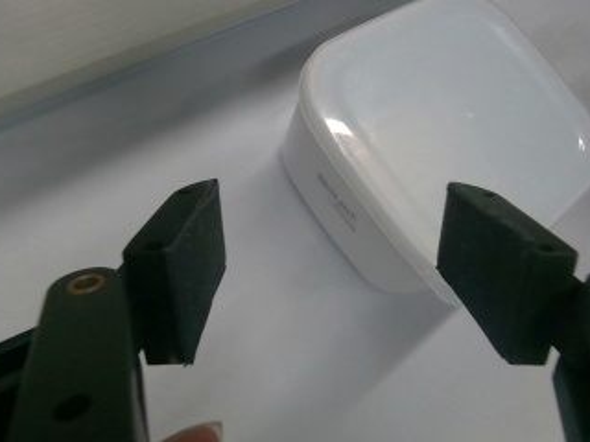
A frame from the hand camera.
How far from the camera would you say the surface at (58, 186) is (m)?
0.180

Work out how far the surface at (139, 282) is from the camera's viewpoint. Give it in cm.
7.4

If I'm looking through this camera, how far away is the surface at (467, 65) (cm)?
17.3

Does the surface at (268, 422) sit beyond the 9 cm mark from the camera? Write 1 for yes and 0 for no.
1

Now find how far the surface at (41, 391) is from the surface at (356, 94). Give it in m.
0.136

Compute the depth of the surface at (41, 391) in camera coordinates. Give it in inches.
2.0

